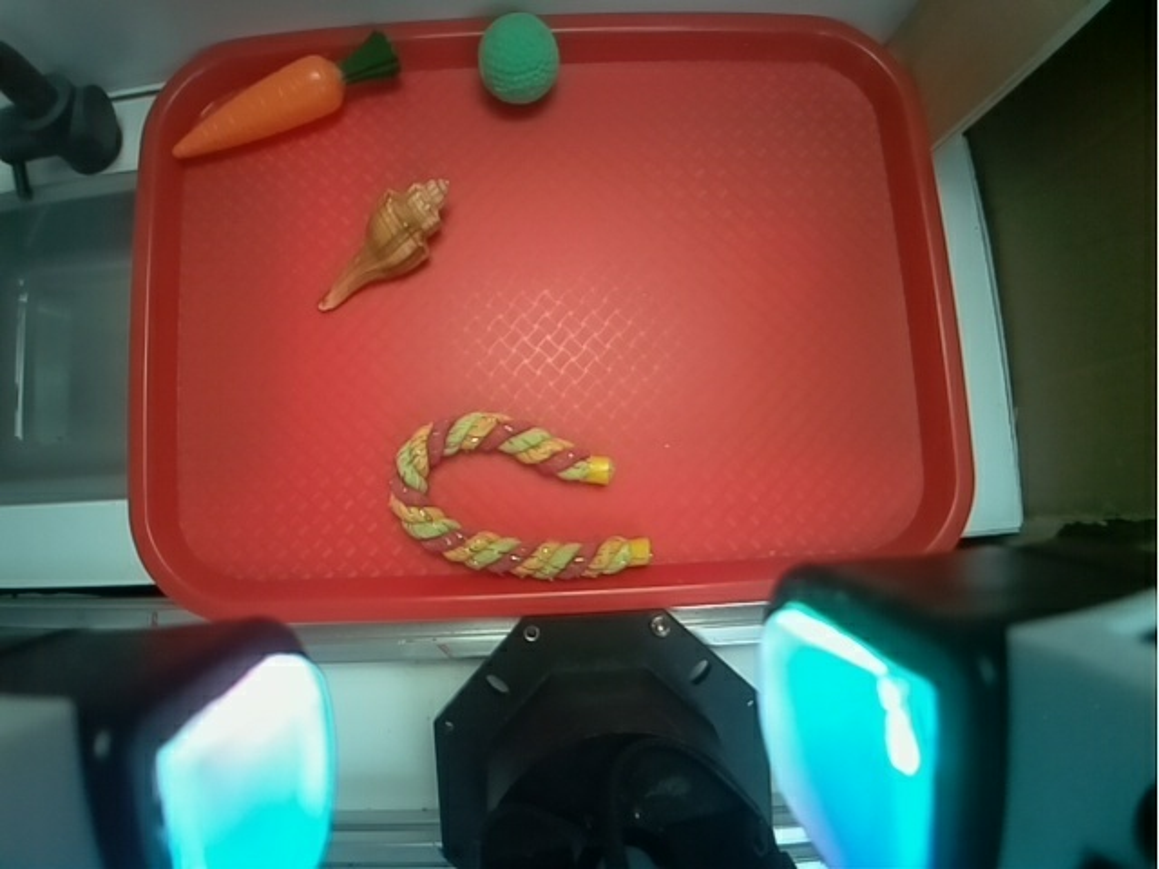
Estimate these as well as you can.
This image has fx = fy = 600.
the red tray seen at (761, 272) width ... 249mm
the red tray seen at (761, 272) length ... 396mm
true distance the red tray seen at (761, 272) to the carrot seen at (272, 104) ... 254mm
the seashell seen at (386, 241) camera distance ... 267mm
